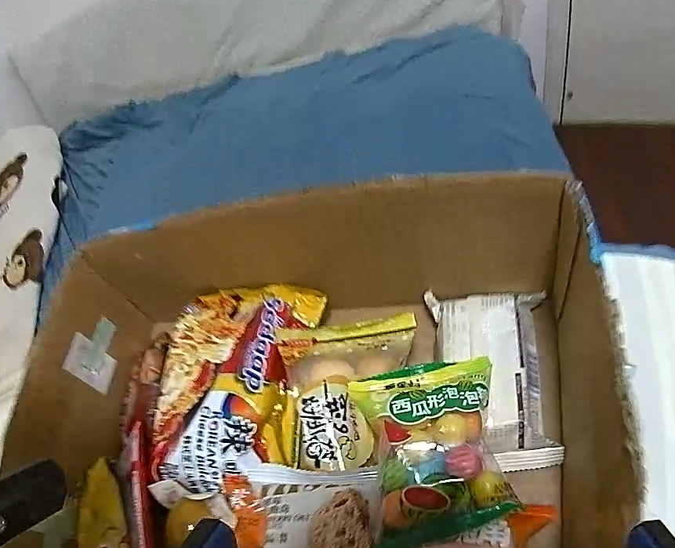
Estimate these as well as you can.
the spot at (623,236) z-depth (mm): 1248
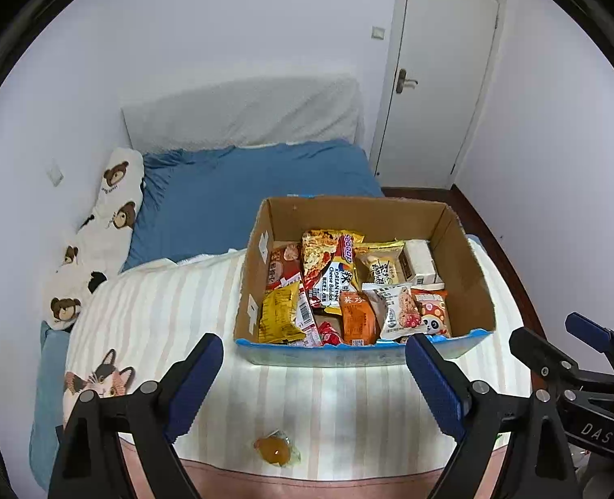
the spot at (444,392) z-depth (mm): 66
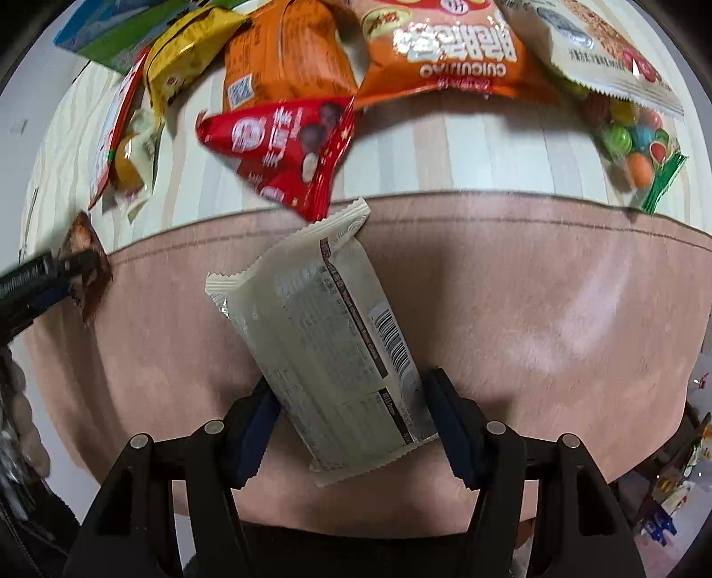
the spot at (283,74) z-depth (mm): 104
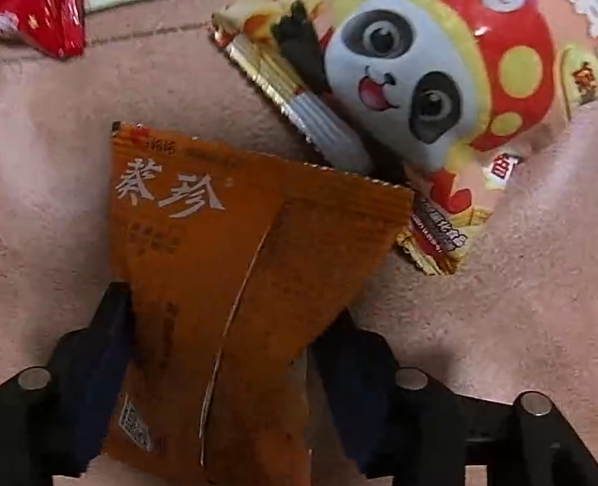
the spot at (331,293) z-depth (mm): 90
